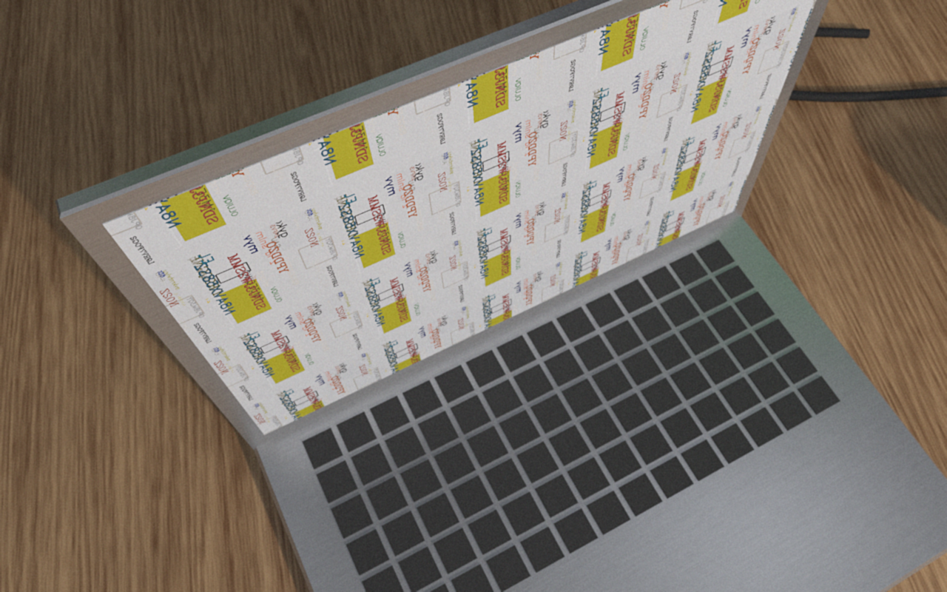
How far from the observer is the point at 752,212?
1.500ft

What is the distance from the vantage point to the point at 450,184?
29.2 cm

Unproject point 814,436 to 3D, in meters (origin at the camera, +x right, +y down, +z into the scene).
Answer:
(0.179, 0.074, 0.385)

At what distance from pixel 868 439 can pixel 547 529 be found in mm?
177

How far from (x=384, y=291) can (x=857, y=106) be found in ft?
1.196

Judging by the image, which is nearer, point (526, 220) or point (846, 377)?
point (526, 220)

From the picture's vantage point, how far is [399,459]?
0.375 m

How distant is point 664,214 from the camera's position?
1.300 feet

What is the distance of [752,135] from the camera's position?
14.79 inches

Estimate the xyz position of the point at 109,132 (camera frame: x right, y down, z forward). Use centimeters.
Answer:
(-23.6, -10.6, 47.5)

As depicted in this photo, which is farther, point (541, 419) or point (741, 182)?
point (741, 182)

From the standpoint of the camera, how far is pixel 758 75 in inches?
13.27

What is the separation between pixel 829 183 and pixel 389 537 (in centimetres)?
34.5

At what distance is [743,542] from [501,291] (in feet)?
0.564

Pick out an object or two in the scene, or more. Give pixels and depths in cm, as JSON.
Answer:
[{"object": "laptop", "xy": [530, 320], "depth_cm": 41.1}]

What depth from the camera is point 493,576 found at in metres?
0.353

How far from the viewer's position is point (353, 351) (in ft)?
1.155

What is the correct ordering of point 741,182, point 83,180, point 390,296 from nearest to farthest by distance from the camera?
1. point 390,296
2. point 741,182
3. point 83,180
